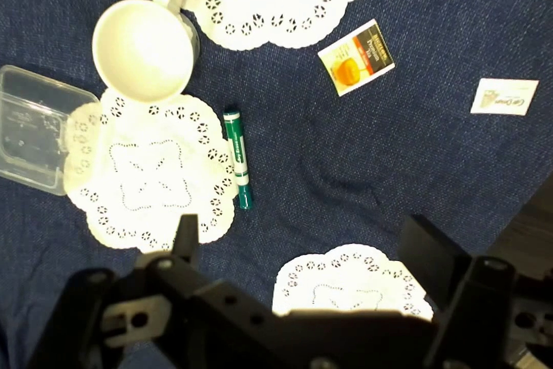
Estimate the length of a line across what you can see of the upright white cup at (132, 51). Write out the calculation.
Physical span ≈ 9.7 cm
Edges: (92, 51), (193, 51)
Apparent span = 193 − 92 = 101 px
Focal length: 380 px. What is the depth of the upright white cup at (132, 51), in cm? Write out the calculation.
Distance from the camera = focal length × physical span / apparent span = 380 × 9.7 / 101 = 36.5 cm
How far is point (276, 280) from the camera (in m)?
0.556
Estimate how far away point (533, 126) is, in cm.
41.9
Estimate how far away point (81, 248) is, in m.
0.574
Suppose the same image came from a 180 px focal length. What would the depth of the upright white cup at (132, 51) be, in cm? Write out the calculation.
Distance from the camera = focal length × physical span / apparent span = 180 × 9.7 / 101 = 17.3 cm
